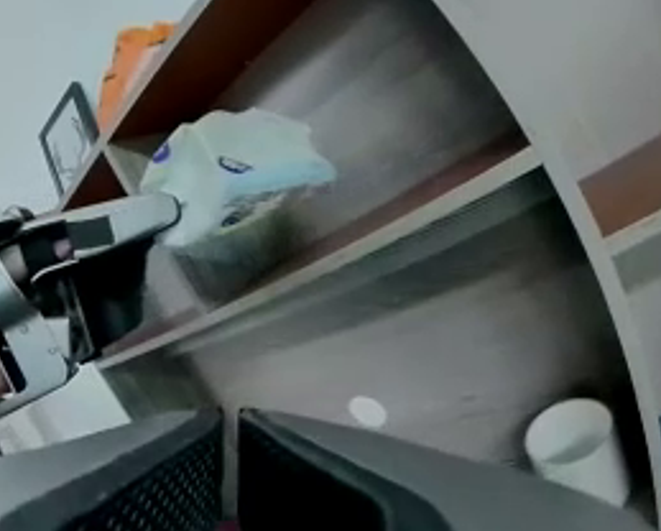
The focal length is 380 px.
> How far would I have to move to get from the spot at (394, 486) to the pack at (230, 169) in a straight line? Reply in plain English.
Estimated: 206 mm.
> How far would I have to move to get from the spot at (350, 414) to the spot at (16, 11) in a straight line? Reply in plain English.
Estimated: 919 mm.
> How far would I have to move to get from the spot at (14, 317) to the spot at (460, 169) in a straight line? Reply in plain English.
Estimated: 320 mm.
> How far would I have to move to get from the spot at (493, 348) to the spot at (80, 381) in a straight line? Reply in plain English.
Estimated: 1022 mm.
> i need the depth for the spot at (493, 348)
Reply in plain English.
The camera is 400 mm from the spot at (493, 348).
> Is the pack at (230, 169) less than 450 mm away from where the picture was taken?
yes
